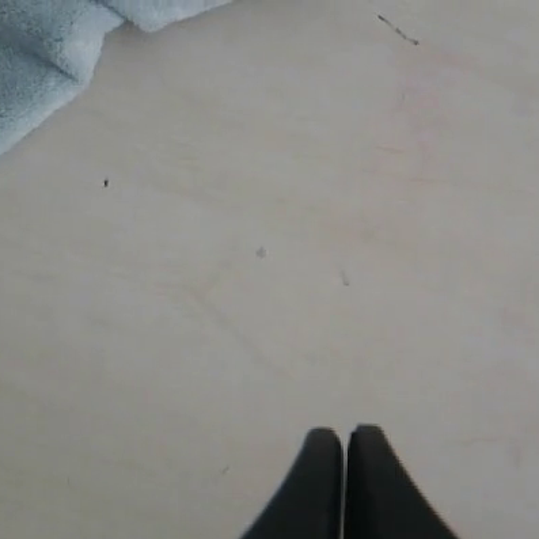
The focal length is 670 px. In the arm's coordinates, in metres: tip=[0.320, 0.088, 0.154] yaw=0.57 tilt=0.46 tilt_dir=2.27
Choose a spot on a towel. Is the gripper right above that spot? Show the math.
Towel: at (0, 61)
Where the gripper would land: (361, 411)
Offset right in the picture ≈ -0.164 m
Offset up in the picture ≈ 0.150 m
Picture right, in the arm's axes = (cos(yaw), sin(yaw)) = (cos(0.57), sin(0.57)) = (0.842, 0.540)
Picture up, in the arm's axes = (-sin(yaw), cos(yaw)) = (-0.540, 0.842)
Move = offset right × picture right + offset up × picture up = -0.164 × (0.842, 0.540) + 0.150 × (-0.540, 0.842) = (-0.219, 0.038) m
New position = tip + move = (0.320, 0.088) + (-0.219, 0.038) = (0.101, 0.126) m
Distance to move = √((-0.219)² + 0.038²) = 0.222 m
Lined up (within 0.02 m)? 0.222 ≥ 0.02, so no
